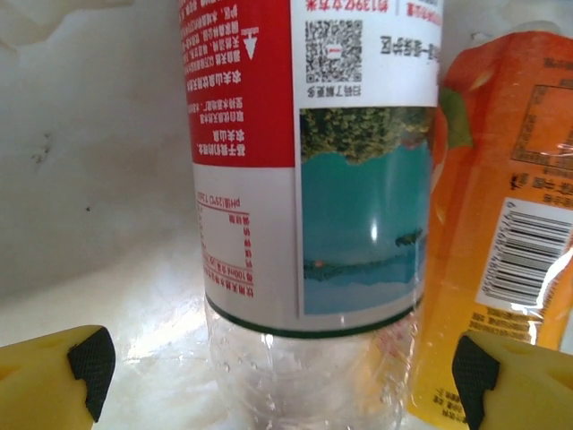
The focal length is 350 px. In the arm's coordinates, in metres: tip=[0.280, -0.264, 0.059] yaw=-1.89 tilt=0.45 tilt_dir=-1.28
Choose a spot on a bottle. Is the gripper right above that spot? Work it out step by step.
Bottle: at (313, 94)
Where the gripper would land: (240, 286)
Offset right in the image ≈ -0.002 m
Offset up in the image ≈ 0.061 m
Image right, in the arm's axes = (cos(yaw), sin(yaw)) = (cos(-1.89), sin(-1.89)) = (-0.314, -0.949)
Image up, in the arm's axes = (-sin(yaw), cos(yaw)) = (0.949, -0.314)
Move = offset right × image right + offset up × image up = -0.002 × (-0.314, -0.949) + 0.061 × (0.949, -0.314) = (0.059, -0.017) m
Goal = tip + move = (0.280, -0.264) + (0.059, -0.017) = (0.339, -0.281) m
Distance to move = √(0.059² + (-0.017)²) = 0.061 m
Lined up (within 0.02 m)? 0.061 ≥ 0.02, so no
